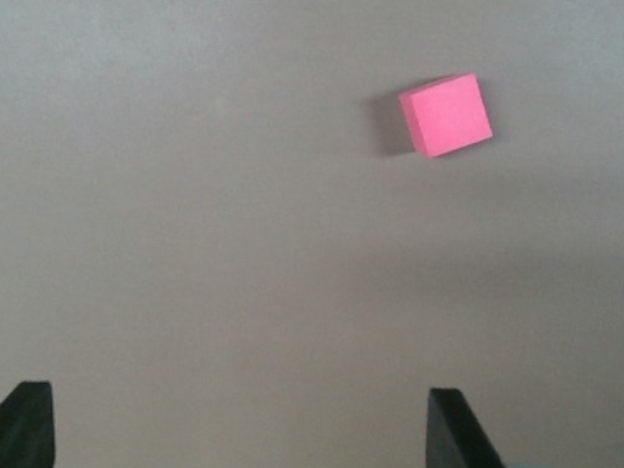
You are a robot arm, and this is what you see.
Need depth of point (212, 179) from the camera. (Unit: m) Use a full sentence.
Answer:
The z-distance from the camera to point (212, 179) is 0.629 m.
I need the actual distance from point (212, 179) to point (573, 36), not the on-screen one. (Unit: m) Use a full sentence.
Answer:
The vector from point (212, 179) to point (573, 36) has a length of 0.376 m.
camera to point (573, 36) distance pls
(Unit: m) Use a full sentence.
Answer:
The photo places point (573, 36) at a depth of 0.607 m.
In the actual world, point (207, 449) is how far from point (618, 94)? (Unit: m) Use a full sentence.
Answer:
The distance from point (207, 449) to point (618, 94) is 0.553 m.
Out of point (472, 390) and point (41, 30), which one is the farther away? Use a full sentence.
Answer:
Seen from the camera, of point (472, 390) and point (41, 30) the further one is point (472, 390).
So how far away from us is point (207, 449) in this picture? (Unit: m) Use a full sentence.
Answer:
The range from the camera to point (207, 449) is 0.694 m.
